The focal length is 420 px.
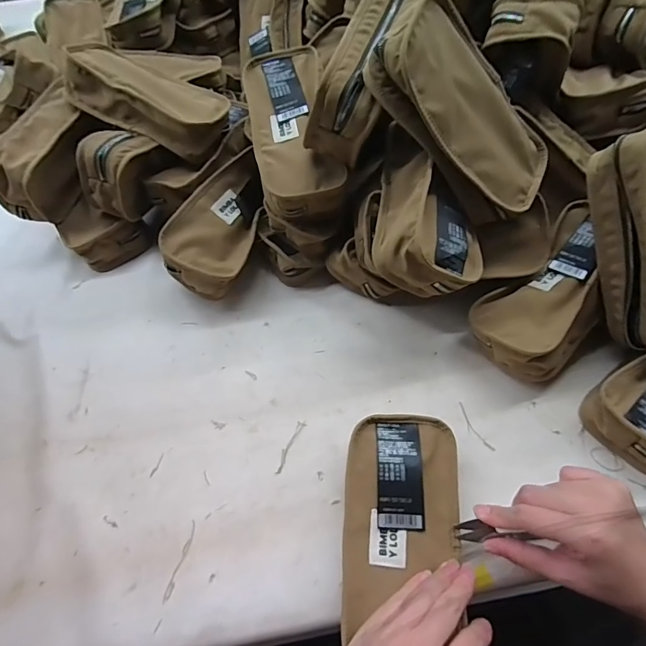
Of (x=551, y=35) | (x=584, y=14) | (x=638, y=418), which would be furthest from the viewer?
(x=584, y=14)

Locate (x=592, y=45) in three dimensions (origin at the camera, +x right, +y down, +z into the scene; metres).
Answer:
(0.316, -0.325, 0.487)

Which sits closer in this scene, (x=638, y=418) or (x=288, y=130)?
(x=638, y=418)

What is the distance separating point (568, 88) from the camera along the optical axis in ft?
1.56

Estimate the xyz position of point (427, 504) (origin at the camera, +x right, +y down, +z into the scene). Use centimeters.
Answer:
(8.4, 14.5, 33.2)

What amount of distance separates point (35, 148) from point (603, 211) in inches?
22.66

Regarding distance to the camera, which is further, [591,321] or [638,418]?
[591,321]

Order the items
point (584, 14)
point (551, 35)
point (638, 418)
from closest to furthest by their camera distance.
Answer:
point (638, 418), point (551, 35), point (584, 14)

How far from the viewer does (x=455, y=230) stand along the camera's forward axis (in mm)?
368

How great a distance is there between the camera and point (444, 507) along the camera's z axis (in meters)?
0.33

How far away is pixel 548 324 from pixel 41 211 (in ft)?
1.83

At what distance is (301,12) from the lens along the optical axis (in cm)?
62.5

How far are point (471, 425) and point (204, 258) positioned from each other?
32.1cm

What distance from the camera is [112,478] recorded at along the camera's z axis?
1.296ft

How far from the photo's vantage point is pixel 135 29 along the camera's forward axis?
1.973ft

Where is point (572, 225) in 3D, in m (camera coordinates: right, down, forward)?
(0.255, -0.100, 0.425)

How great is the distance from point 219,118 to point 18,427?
39.9 centimetres

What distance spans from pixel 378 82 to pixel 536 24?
0.20 meters

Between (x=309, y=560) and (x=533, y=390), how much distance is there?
26.5 centimetres

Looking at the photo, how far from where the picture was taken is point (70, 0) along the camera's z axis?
689mm

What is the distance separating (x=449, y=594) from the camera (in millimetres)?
288

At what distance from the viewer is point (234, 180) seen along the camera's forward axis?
477mm

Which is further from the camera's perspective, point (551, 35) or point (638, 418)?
point (551, 35)
